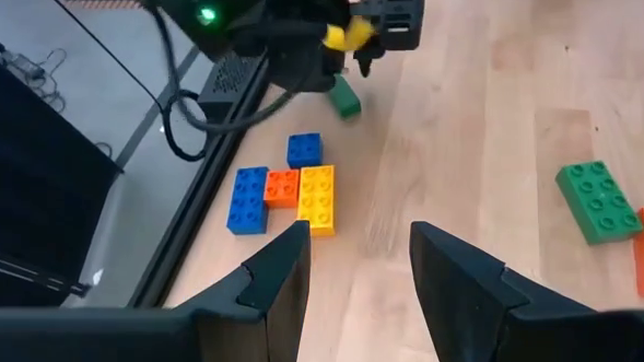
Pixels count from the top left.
Is the gap between the camera and pixel (582, 113) smaller than 62 centimetres?
yes

How far into the scene is pixel (227, 151), counting from the camera?
The distance between the lens and pixel (227, 151) is 38.0 centimetres.

Quick one: depth of pixel (558, 164)?
Relative to the camera, pixel (558, 164) sits at a depth of 31.2 centimetres.

